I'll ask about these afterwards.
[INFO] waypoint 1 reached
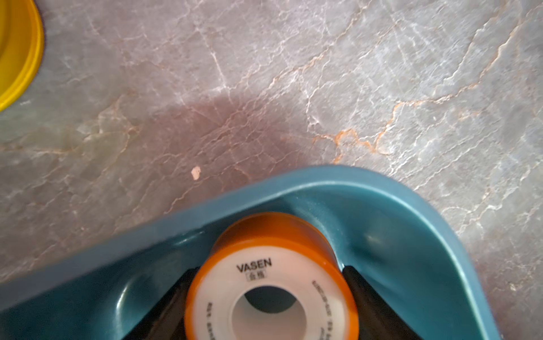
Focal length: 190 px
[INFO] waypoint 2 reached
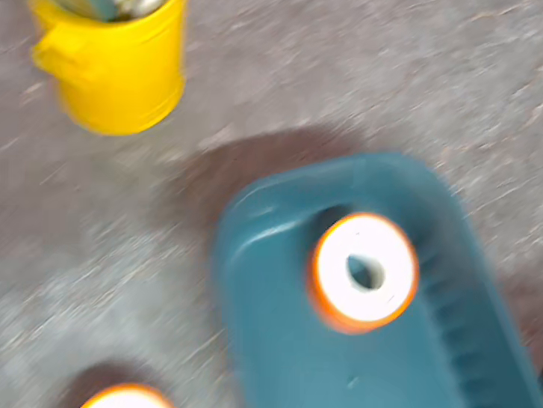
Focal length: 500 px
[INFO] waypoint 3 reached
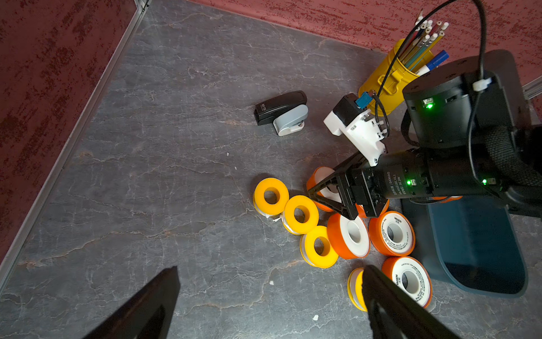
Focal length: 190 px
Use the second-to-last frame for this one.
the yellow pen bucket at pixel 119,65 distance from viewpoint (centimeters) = 28.9
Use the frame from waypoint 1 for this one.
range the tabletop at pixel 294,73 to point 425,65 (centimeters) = 9.9
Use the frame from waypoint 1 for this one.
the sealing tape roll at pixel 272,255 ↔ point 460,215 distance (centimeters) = 15.2
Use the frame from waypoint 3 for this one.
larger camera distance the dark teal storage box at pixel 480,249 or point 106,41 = point 106,41
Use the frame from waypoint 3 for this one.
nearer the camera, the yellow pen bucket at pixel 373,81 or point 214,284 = point 214,284
